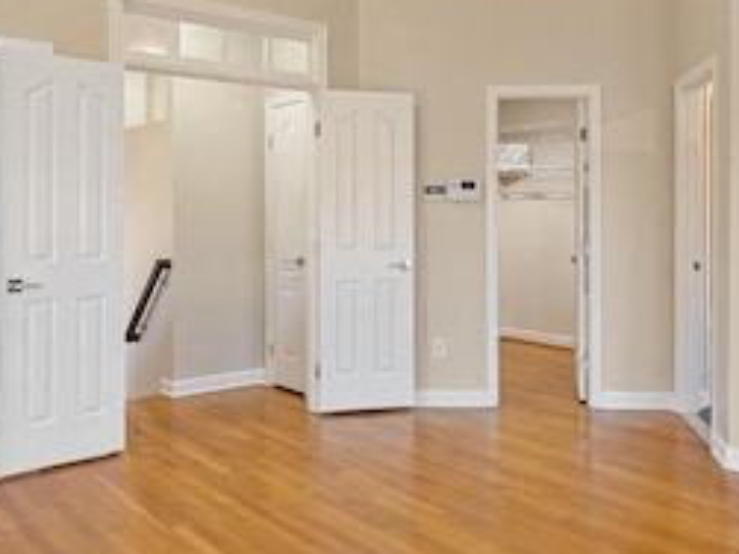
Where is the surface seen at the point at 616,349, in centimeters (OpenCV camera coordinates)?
(162, 44, 518)

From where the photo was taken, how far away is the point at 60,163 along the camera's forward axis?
4099 millimetres

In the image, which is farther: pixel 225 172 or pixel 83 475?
pixel 225 172

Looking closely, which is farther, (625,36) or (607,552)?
(625,36)

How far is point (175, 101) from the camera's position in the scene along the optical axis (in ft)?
17.9

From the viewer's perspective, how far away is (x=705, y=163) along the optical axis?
15.7 ft

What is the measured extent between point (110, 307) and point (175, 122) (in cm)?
167

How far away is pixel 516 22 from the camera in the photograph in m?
5.06

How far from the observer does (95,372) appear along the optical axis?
4.32m

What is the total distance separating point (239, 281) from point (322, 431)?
1.52 metres

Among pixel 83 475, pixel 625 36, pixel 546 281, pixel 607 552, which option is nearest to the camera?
pixel 607 552

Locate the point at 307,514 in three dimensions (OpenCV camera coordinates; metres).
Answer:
(-0.24, 0.98, 3.60)

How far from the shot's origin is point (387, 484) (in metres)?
3.93

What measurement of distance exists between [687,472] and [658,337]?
4.21 ft

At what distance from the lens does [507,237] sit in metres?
7.99

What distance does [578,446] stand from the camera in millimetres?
4472

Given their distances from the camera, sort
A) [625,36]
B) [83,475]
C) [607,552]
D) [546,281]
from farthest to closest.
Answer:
[546,281], [625,36], [83,475], [607,552]

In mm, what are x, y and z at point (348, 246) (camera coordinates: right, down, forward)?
(-112, -226, 5151)

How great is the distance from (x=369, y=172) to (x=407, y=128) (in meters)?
0.38

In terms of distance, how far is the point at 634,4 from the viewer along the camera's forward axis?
488cm

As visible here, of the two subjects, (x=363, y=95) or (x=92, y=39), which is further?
(x=363, y=95)

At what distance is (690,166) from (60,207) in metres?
3.64

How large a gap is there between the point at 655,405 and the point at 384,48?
2.93m
